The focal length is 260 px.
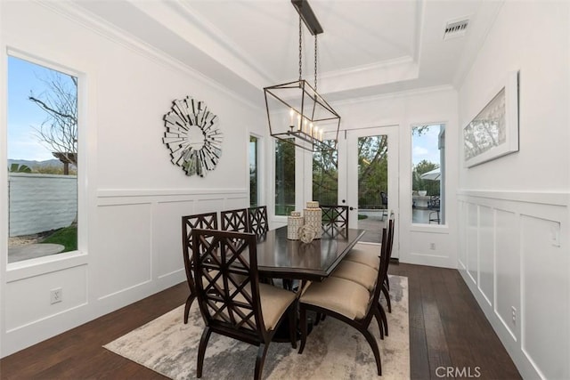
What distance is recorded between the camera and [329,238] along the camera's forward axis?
268 cm

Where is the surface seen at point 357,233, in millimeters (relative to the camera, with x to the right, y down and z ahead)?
(800, 481, 2893)

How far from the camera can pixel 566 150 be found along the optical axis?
1.25 metres

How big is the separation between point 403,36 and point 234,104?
8.37 feet

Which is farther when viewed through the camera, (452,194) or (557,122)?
(452,194)

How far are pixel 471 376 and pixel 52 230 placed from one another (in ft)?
11.0

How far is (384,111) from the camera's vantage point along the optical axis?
4328mm

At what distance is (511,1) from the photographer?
1.91m

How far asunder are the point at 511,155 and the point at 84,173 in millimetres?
3495

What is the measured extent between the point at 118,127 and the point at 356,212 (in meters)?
3.63

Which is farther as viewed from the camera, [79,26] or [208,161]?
[208,161]

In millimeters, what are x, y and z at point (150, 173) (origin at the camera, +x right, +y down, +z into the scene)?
(-1505, -179, 2928)

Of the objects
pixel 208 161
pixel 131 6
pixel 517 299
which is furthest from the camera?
pixel 208 161

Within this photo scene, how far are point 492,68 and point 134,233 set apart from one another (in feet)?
12.5

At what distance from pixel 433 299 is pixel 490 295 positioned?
23.2 inches

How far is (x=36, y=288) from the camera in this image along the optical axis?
2.04m

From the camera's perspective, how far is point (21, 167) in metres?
2.06

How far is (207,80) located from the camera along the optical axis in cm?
364

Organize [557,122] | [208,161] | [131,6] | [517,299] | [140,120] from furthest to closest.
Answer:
[208,161], [140,120], [131,6], [517,299], [557,122]

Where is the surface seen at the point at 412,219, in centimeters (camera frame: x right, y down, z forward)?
(204, 47, 418)

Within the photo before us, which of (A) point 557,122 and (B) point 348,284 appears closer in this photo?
(A) point 557,122

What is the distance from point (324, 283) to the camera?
79.6 inches

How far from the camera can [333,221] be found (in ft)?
11.8
